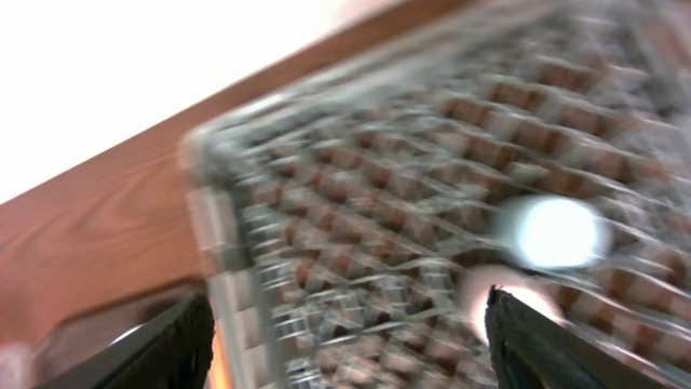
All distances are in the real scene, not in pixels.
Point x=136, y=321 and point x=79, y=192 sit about 0.223 meters from each other.
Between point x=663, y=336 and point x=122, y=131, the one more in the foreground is point x=663, y=336.
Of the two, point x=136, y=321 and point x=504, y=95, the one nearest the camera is point x=504, y=95.
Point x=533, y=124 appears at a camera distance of 0.386 meters.
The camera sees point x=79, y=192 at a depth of 0.537 meters.
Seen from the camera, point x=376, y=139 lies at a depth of 0.424 meters.
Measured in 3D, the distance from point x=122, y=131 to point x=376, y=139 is 0.367 meters.
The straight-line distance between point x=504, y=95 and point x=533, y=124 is 0.046 meters.
